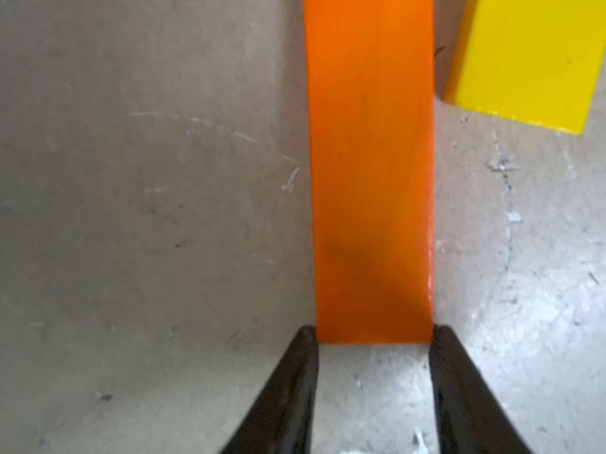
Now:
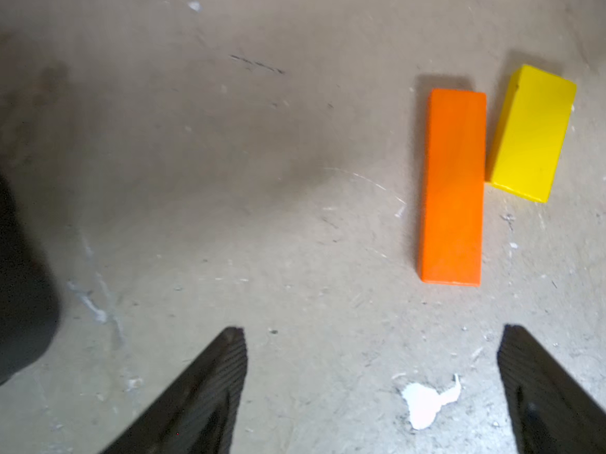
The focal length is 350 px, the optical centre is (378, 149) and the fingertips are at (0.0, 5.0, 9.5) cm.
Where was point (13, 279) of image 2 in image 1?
out of view
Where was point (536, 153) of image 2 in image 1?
[557, 28]
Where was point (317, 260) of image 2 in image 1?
[153, 280]
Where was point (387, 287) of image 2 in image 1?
[284, 313]
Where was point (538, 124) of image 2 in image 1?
out of view
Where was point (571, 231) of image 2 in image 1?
out of view
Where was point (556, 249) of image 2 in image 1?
[599, 214]
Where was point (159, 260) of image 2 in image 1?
out of view
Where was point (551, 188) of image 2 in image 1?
[590, 98]
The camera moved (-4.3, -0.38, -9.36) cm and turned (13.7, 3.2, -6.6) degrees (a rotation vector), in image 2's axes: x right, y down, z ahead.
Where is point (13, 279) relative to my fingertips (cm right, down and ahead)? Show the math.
In image 1: out of view, so can't triangulate
Depth by eye ≈ 15.3 cm
Right of the camera ≈ -16.0 cm
Down from the camera ≈ 5.3 cm
Offset = (right, down, depth) − fingertips = (-16.0, 5.3, 15.3) − (0.0, 5.0, 9.5) = (-16.0, 0.3, 5.8) cm
Between the fingers? no
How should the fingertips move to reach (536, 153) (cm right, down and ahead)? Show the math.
In image 1: (557, 28)
Lens distortion: small, but non-square pixels can throw off triangulation
Depth by eye ≈ 17.5 cm
Right of the camera = (x − centre x) × depth / focal length = (536 − 378) × 17.5 / 350 = 7.9 cm
Down from the camera = (y − centre y) × depth / focal length = (153 − 149) × 17.5 / 350 = 0.2 cm
Offset = (right, down, depth) − fingertips = (7.9, 0.2, 17.5) − (0.0, 5.0, 9.5) = (7.9, -4.8, 8.0) cm
Between the fingers? no
